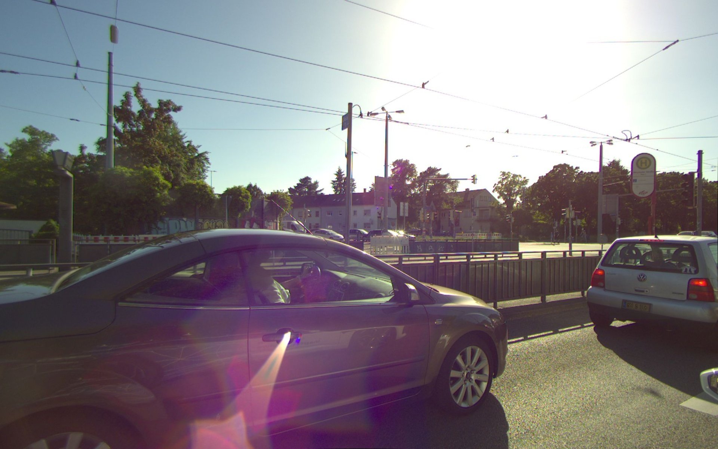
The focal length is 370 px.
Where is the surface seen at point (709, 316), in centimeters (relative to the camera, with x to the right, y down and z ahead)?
(440, 108, 467)

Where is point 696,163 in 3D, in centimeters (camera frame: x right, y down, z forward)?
(1102, -202, 1213)

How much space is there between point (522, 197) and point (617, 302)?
66.9 metres

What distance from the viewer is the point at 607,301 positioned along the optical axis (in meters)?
5.49

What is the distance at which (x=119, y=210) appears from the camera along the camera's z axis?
763 inches

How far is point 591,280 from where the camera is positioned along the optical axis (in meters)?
5.86

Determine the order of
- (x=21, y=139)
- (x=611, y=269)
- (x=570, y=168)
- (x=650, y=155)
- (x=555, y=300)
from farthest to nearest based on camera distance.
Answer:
1. (x=570, y=168)
2. (x=21, y=139)
3. (x=650, y=155)
4. (x=555, y=300)
5. (x=611, y=269)

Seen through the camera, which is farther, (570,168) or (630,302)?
(570,168)

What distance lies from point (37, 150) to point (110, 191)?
25.6m

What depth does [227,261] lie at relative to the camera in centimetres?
297

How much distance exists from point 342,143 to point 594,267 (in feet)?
14.5

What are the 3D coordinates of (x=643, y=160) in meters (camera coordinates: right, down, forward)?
(7.74, -1.76, 10.14)

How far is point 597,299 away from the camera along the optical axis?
5.60 m

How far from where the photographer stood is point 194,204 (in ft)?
72.4

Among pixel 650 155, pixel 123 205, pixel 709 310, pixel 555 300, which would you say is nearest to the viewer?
pixel 709 310

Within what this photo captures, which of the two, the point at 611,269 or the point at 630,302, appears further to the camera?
the point at 611,269

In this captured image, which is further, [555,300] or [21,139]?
[21,139]

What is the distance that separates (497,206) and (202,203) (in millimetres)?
65955

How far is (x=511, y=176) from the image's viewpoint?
7357 centimetres

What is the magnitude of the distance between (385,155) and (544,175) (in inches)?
1797

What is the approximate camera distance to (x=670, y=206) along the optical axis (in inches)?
2752

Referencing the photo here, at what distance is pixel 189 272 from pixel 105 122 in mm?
21158

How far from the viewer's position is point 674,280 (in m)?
4.89
